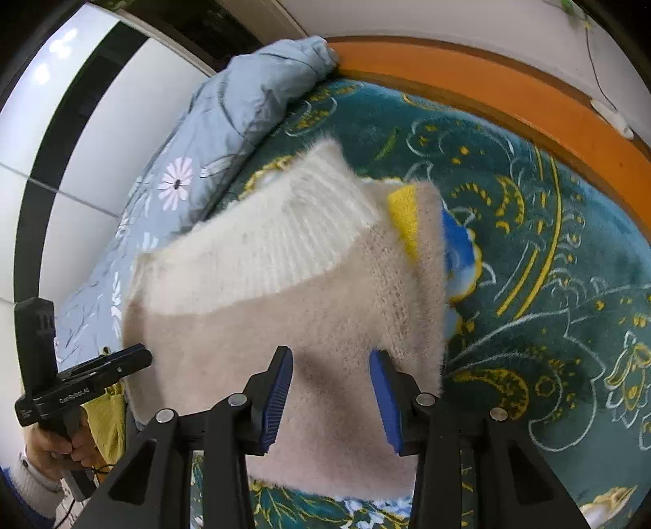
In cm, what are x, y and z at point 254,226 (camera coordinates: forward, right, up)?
(18.1, -5.6, 4.3)

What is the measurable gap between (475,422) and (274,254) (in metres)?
0.151

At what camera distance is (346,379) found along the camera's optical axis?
13.1 centimetres

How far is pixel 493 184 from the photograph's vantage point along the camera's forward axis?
18.0 centimetres

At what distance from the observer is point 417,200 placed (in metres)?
0.131

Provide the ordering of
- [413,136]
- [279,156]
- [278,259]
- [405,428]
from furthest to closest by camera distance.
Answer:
[279,156] → [413,136] → [278,259] → [405,428]

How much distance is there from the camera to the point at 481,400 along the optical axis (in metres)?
0.152

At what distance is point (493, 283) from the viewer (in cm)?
16.7

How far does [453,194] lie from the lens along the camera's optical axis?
19.9 centimetres

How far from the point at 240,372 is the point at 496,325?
0.635 feet

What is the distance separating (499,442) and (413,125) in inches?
12.00

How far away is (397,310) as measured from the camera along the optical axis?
123mm

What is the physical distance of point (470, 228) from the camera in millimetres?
186

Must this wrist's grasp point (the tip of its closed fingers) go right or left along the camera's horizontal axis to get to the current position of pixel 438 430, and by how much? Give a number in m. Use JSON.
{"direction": "right", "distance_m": 0.033}

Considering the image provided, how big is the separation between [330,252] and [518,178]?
19.3cm

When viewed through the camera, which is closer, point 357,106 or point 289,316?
point 289,316

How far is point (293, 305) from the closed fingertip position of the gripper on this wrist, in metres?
0.041

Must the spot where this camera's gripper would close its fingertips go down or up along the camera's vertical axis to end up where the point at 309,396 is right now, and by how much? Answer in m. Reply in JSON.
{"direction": "down", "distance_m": 0.031}

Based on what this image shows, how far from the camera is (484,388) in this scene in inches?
6.02

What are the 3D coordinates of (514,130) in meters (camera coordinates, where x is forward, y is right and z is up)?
(0.175, 0.202, 0.165)

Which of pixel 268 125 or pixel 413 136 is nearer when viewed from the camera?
pixel 413 136

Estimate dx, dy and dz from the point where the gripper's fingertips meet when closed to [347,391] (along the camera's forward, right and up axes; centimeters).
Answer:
(0.0, 1.0, -2.4)

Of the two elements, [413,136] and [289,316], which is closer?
[289,316]

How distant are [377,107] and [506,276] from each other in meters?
0.270

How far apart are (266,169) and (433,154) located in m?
0.245

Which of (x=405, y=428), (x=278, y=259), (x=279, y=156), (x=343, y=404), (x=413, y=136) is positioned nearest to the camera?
(x=405, y=428)

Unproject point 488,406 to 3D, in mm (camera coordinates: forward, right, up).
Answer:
(147, 125, -96)
